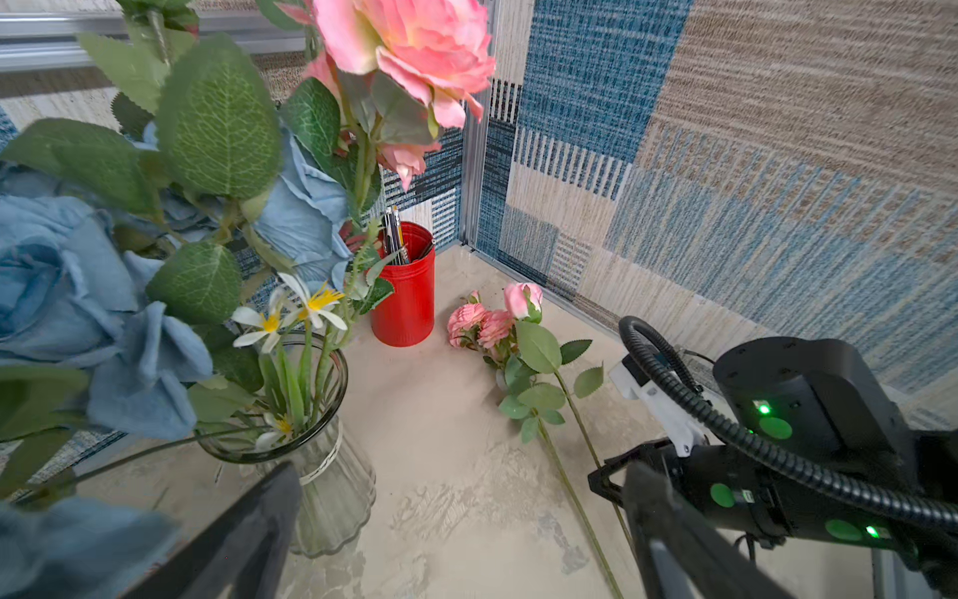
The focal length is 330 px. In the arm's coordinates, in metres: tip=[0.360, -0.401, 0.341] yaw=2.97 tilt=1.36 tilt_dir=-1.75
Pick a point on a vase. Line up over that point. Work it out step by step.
Vase: pixel (337, 498)
Where the gripper would land: below the image
Error right in the image ≈ -0.103 m
Error up in the image ≈ 0.083 m
Image right, in the arm's axes = (cos(yaw), sin(yaw)) = (cos(2.97), sin(2.97)) = (-0.985, 0.171)
Image up, in the arm's axes = (-sin(yaw), cos(yaw)) = (-0.171, -0.985)
Move = error right × image right + error up × image up = -0.103 × (-0.985, 0.171) + 0.083 × (-0.171, -0.985) = (0.087, -0.099) m
Goal = tip + move = (0.360, -0.401) + (0.087, -0.099) = (0.447, -0.500) m
Distance to move = √(0.087² + (-0.099)²) = 0.132 m
Lined up already (within 0.02 m)? 0.132 ≥ 0.02, so no
